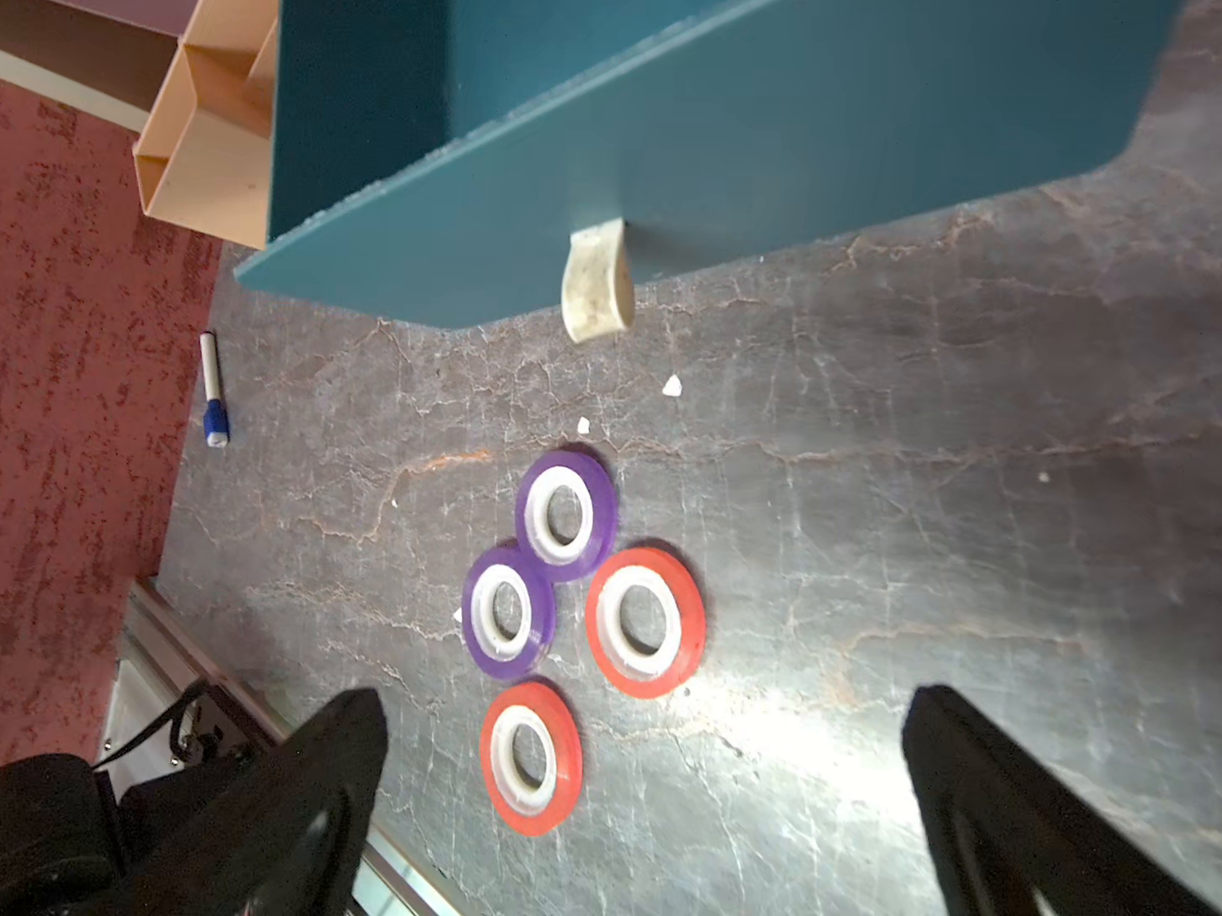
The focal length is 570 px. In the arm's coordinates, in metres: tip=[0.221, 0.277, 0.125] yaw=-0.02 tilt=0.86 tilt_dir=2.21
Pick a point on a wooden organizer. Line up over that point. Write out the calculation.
Wooden organizer: at (205, 136)
Going straight down, the gripper lands at: (840, 620)
Offset right in the picture ≈ -0.332 m
Offset up in the picture ≈ 0.238 m
Picture right, in the arm's axes = (cos(yaw), sin(yaw)) = (cos(-0.02), sin(-0.02)) = (1.000, -0.020)
Picture up, in the arm's axes = (-sin(yaw), cos(yaw)) = (0.020, 1.000)
Move = offset right × picture right + offset up × picture up = -0.332 × (1.000, -0.020) + 0.238 × (0.020, 1.000) = (-0.327, 0.245) m
Target = tip + move = (0.221, 0.277) + (-0.327, 0.245) = (-0.106, 0.522) m
Distance to move = √((-0.327)² + 0.245²) = 0.409 m
Lined up to begin with (within 0.02 m)? 0.409 ≥ 0.02, so no
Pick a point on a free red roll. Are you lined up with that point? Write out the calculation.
Free red roll: at (648, 676)
Going straight down, the gripper lands at: (840, 620)
Offset right in the picture ≈ -0.072 m
Offset up in the picture ≈ -0.025 m
Picture right, in the arm's axes = (cos(yaw), sin(yaw)) = (cos(-0.02), sin(-0.02)) = (1.000, -0.020)
Picture up, in the arm's axes = (-sin(yaw), cos(yaw)) = (0.020, 1.000)
Move = offset right × picture right + offset up × picture up = -0.072 × (1.000, -0.020) + (-0.025) × (0.020, 1.000) = (-0.072, -0.024) m
Target = tip + move = (0.221, 0.277) + (-0.072, -0.024) = (0.149, 0.253) m
Distance to move = √((-0.072)² + (-0.024)²) = 0.076 m
Lined up (within 0.02 m)? 0.076 ≥ 0.02, so no
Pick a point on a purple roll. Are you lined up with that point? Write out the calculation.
Purple roll: at (564, 469)
Going straight down, the gripper lands at: (840, 620)
Offset right in the picture ≈ -0.116 m
Offset up in the picture ≈ 0.050 m
Picture right, in the arm's axes = (cos(yaw), sin(yaw)) = (cos(-0.02), sin(-0.02)) = (1.000, -0.020)
Picture up, in the arm's axes = (-sin(yaw), cos(yaw)) = (0.020, 1.000)
Move = offset right × picture right + offset up × picture up = -0.116 × (1.000, -0.020) + 0.050 × (0.020, 1.000) = (-0.115, 0.052) m
Target = tip + move = (0.221, 0.277) + (-0.115, 0.052) = (0.106, 0.329) m
Distance to move = √((-0.115)² + 0.052²) = 0.126 m
Lined up (within 0.02 m)? 0.126 ≥ 0.02, so no
